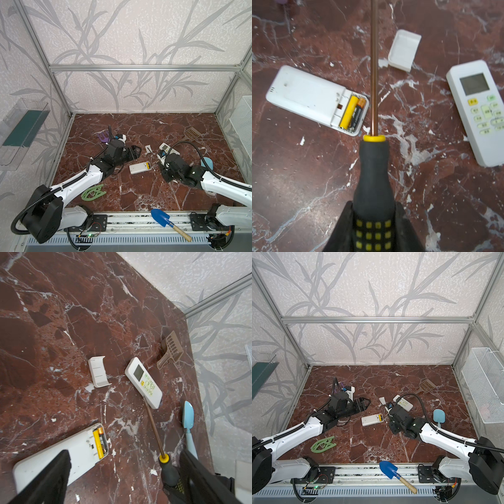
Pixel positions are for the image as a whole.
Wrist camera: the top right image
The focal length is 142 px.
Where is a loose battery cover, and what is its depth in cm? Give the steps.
Position in the image: (404, 48)
Endpoints: (397, 68), (409, 31)
Size in the image = √((409 - 397)² + (68 - 31)²) = 39 px
True size ≈ 5.9 cm
Depth = focal length · true size / size in the image = 142 · 5.9 / 39 = 21.5 cm
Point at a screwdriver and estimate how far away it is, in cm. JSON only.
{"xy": [373, 166], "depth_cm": 8.0}
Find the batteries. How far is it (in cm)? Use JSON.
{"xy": [351, 112], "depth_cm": 18.8}
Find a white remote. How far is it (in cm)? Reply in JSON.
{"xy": [306, 93], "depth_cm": 18.6}
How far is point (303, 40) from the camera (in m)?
0.223
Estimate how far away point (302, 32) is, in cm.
22.6
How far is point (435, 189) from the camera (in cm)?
18.2
